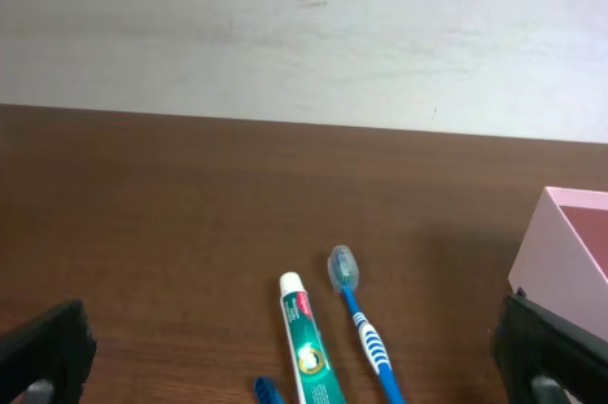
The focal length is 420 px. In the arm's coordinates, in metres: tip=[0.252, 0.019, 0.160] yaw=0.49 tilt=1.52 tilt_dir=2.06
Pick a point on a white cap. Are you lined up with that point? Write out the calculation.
White cap: pixel (291, 285)
Where the gripper would land if lowered straight down: below the picture
Error right in the picture ≈ 0.002 m
Error up in the picture ≈ 0.163 m
Picture right, in the arm's axes = (cos(yaw), sin(yaw)) = (cos(0.49), sin(0.49)) = (0.882, 0.471)
Picture up, in the arm's axes = (-sin(yaw), cos(yaw)) = (-0.471, 0.882)
Move = error right × picture right + error up × picture up = 0.002 × (0.882, 0.471) + 0.163 × (-0.471, 0.882) = (-0.075, 0.145) m
Goal = tip + move = (0.252, 0.019) + (-0.075, 0.145) = (0.177, 0.164) m
Length of the move = √((-0.075)² + 0.145²) = 0.163 m
Lined up (within 0.02 m)? 0.163 ≥ 0.02, so no
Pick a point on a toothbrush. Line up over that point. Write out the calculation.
Toothbrush: pixel (342, 269)
Where the gripper would land if lowered straight down: below the picture
Error right in the picture ≈ 0.042 m
Error up in the picture ≈ 0.184 m
Picture right, in the arm's axes = (cos(yaw), sin(yaw)) = (cos(0.49), sin(0.49)) = (0.882, 0.471)
Picture up, in the arm's axes = (-sin(yaw), cos(yaw)) = (-0.471, 0.882)
Move = error right × picture right + error up × picture up = 0.042 × (0.882, 0.471) + 0.184 × (-0.471, 0.882) = (-0.050, 0.182) m
Goal = tip + move = (0.252, 0.019) + (-0.050, 0.182) = (0.202, 0.201) m
Length of the move = √((-0.050)² + 0.182²) = 0.189 m
Lined up before moving (within 0.02 m)? 0.189 ≥ 0.02, so no
